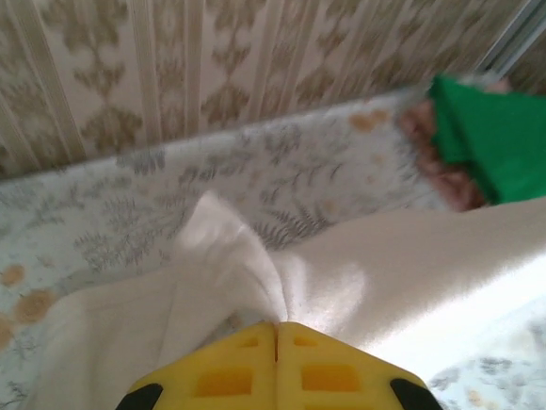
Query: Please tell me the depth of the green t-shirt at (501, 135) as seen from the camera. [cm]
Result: 51.8
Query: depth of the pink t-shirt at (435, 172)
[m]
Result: 0.506
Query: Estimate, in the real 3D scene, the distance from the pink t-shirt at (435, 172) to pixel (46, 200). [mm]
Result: 480
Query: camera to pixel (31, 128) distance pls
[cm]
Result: 36.6
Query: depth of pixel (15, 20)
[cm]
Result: 28.4
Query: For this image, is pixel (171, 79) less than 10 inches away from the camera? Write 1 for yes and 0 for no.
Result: 0
